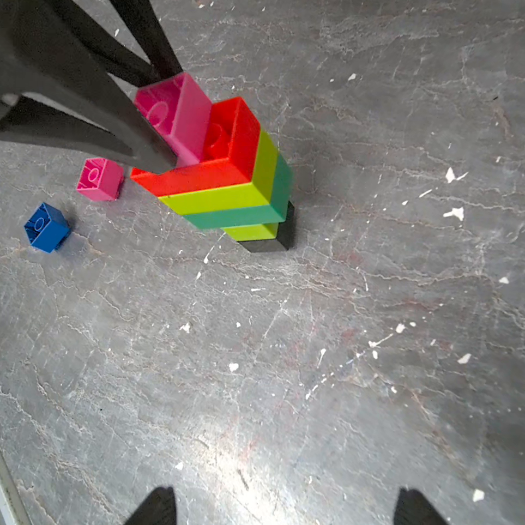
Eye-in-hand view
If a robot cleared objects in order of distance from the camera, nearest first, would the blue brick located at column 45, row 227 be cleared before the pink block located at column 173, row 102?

no

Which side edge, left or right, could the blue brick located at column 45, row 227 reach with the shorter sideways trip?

left

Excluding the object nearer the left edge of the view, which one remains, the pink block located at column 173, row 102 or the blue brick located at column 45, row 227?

the pink block

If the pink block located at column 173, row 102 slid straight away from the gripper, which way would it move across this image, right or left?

left

